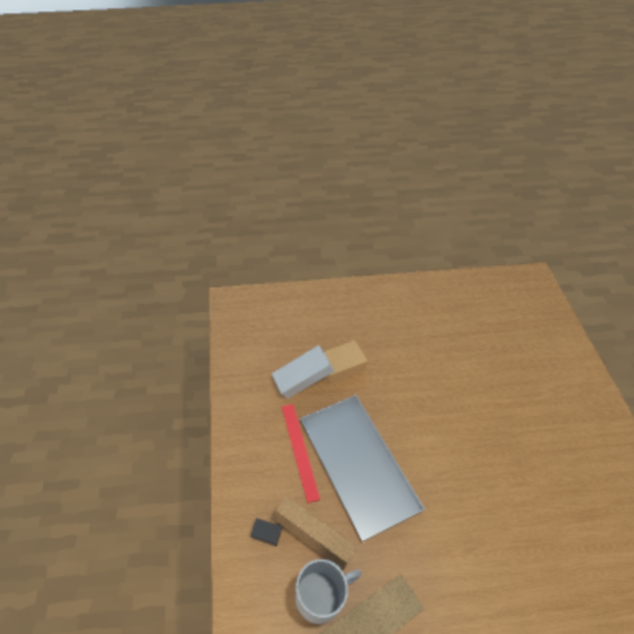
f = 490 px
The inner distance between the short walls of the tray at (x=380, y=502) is 26.8 cm.
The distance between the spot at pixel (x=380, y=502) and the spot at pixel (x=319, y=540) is 17.6 cm.
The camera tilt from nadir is 37 deg.
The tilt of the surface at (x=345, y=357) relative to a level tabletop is 1 deg.
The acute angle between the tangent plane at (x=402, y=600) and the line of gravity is 90 deg.
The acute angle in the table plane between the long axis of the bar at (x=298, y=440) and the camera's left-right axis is 74 deg.
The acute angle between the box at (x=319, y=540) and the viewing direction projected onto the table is 61 deg.
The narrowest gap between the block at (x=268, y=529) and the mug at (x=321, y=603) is 7.0 cm.
